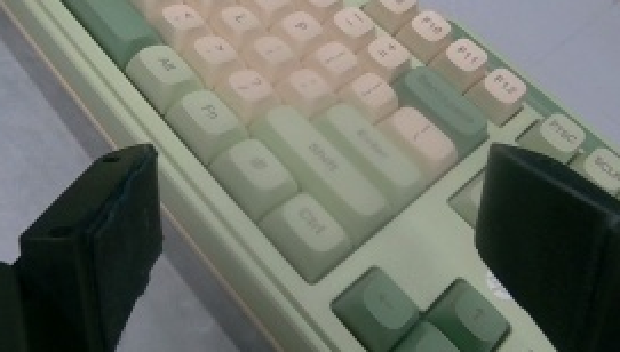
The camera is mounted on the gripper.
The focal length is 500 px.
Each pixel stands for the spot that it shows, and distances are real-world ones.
point x=392, y=220 ↔ point x=399, y=298 distance:
2.8 cm
depth order point x=142, y=10 vs point x=161, y=133 - farther:
Point x=142, y=10
point x=392, y=220 depth estimate:
15.6 cm
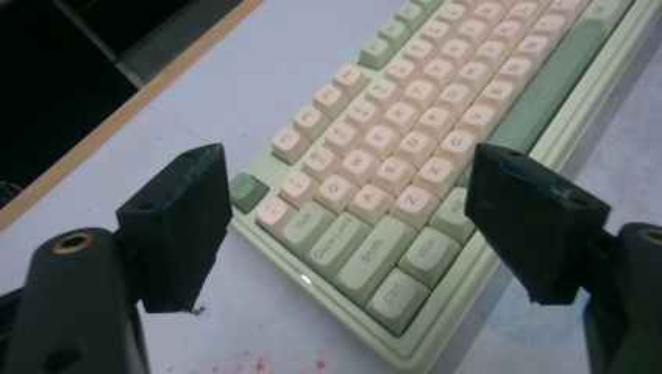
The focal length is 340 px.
point x=347, y=287 ↔ point x=398, y=131 distance:
8.8 cm
depth order point x=347, y=287 vs point x=25, y=257 - farther:
Point x=25, y=257
point x=444, y=130 depth estimate:
17.3 cm
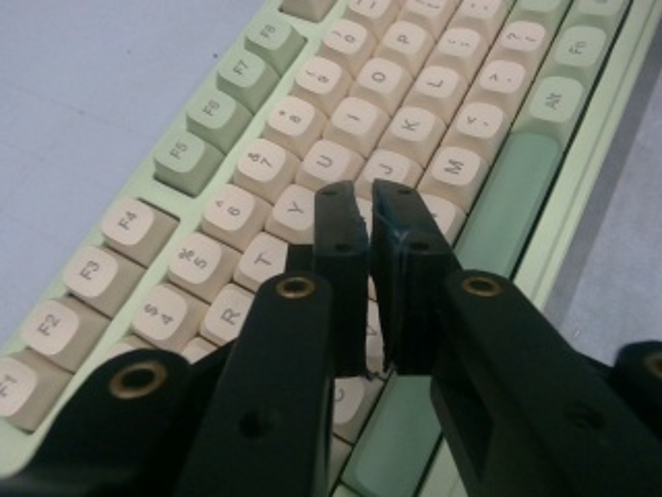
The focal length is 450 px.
point x=98, y=259 ↔ point x=34, y=332 distance:
2.7 cm
point x=98, y=259 depth estimate:
13.8 cm
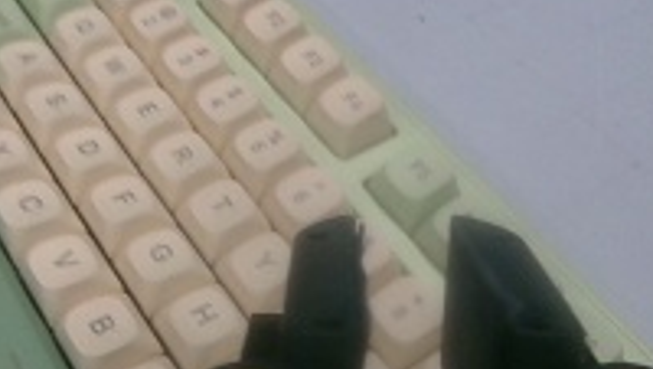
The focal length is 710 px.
point x=357, y=11 ↔ point x=204, y=24 distance:
8.5 cm
point x=243, y=70 depth estimate:
20.8 cm
